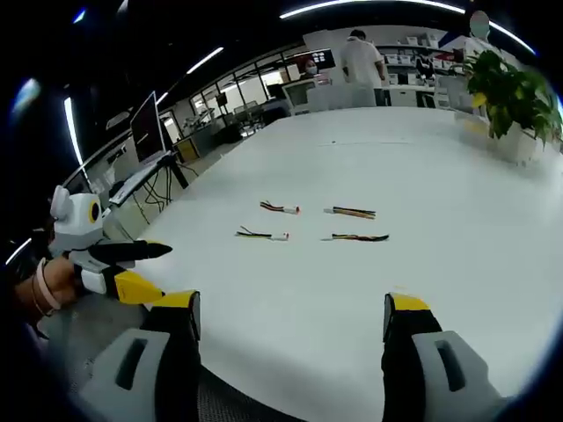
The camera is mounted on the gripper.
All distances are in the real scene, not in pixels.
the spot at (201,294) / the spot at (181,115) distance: 675 centimetres.
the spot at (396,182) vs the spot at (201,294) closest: The spot at (201,294).
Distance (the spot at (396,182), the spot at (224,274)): 33 centimetres.
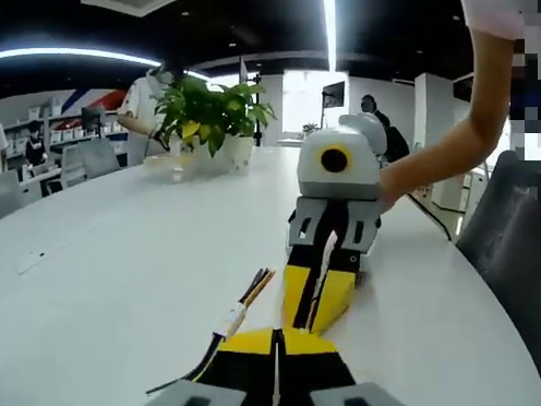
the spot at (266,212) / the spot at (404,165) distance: 23 centimetres.
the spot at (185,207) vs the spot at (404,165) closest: The spot at (404,165).
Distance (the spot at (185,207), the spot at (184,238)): 13 centimetres.
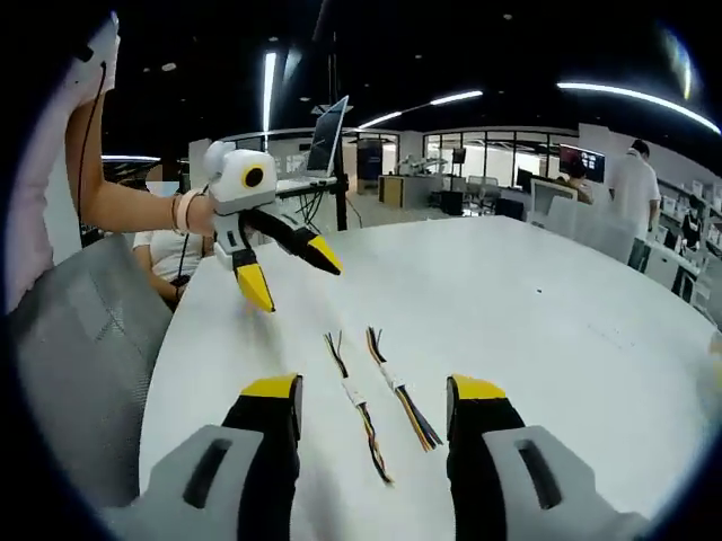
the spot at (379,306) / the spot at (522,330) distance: 20 centimetres.
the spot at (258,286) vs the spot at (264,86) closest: The spot at (258,286).
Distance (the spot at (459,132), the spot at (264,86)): 480 centimetres.
